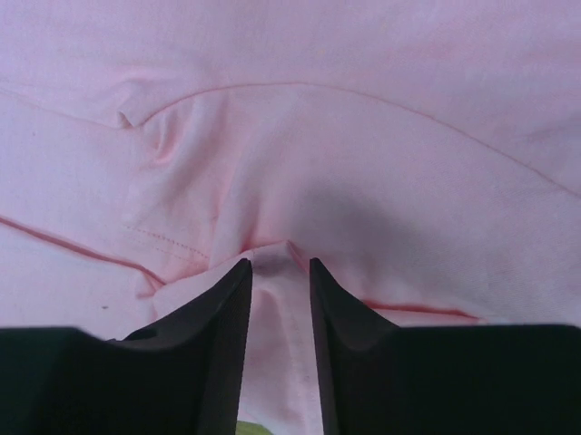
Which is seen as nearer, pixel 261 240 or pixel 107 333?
pixel 261 240

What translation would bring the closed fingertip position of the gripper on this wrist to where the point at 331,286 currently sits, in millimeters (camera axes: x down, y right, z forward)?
(1, 17, -40)

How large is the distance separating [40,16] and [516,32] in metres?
0.17

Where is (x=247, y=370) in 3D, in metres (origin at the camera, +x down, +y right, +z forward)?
(0.073, -0.022, 0.173)

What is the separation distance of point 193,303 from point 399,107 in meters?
0.09

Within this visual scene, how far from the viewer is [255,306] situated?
0.17 meters

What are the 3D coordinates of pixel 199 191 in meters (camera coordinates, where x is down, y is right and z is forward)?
(-0.013, -0.042, 0.163)

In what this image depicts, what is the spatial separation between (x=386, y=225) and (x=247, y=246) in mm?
65

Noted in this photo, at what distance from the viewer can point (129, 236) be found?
0.18m

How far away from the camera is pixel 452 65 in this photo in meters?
0.11

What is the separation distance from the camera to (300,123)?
5.01 inches

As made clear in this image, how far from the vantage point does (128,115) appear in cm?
14.9

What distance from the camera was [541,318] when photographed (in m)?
0.12

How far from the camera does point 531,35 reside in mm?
103

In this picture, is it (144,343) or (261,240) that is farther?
(261,240)

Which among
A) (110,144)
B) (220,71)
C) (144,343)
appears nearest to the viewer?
(144,343)

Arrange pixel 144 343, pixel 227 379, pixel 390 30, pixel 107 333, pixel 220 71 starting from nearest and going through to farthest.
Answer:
pixel 144 343
pixel 227 379
pixel 390 30
pixel 220 71
pixel 107 333

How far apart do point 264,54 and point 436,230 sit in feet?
0.29

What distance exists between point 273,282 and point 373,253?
4.7 cm

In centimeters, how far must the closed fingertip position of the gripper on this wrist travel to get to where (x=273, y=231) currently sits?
1.5

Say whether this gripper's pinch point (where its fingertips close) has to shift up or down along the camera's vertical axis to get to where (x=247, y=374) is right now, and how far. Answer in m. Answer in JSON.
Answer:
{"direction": "down", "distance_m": 0.056}

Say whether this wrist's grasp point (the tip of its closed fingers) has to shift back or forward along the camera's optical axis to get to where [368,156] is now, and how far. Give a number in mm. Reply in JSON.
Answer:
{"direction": "back", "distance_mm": 31}

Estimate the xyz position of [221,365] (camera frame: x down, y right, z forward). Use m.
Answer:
(0.034, -0.016, 0.083)

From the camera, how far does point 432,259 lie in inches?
4.86

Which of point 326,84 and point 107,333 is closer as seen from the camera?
point 326,84

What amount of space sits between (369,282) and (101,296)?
0.465 feet

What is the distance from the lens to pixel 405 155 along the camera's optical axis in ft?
0.38
